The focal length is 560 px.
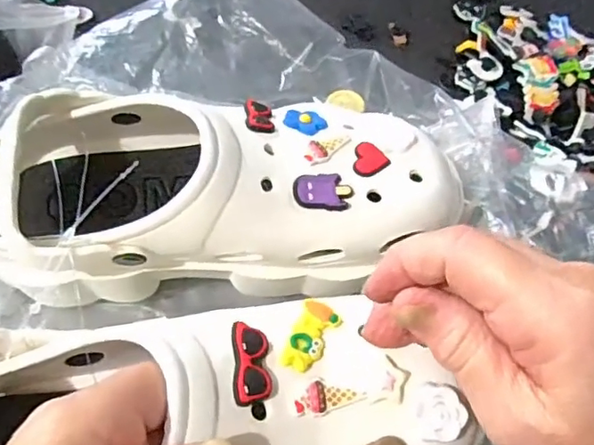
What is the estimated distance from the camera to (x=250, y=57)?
0.374 metres

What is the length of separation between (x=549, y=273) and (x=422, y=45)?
334mm

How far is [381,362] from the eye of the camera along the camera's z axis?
230 mm

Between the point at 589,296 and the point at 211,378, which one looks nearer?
the point at 589,296

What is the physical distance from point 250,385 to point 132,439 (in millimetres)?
47

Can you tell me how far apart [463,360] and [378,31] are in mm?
356

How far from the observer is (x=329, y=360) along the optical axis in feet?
0.758

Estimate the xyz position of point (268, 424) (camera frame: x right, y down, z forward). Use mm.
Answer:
(-11, 77, 215)

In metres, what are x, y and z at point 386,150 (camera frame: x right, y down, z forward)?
(0.046, -0.037, 0.292)

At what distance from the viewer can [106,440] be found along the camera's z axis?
171 mm

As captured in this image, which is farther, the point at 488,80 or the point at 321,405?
the point at 488,80

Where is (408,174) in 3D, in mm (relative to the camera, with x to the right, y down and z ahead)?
(57, -24, 288)

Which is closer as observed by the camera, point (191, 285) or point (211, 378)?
point (211, 378)

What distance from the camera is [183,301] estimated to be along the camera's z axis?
13.12 inches

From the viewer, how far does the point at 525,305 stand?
167 millimetres

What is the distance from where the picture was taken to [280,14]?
0.385m

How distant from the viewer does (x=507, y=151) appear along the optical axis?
0.354 metres

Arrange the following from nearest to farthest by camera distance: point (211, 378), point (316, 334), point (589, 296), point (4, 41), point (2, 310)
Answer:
point (589, 296)
point (211, 378)
point (316, 334)
point (2, 310)
point (4, 41)

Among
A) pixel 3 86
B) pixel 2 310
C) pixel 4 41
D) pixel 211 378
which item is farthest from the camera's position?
pixel 4 41

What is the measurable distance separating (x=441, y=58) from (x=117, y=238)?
30.4 centimetres

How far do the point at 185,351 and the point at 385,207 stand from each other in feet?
0.412

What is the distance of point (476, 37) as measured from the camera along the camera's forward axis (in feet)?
1.463

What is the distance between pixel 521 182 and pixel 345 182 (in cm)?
13.3
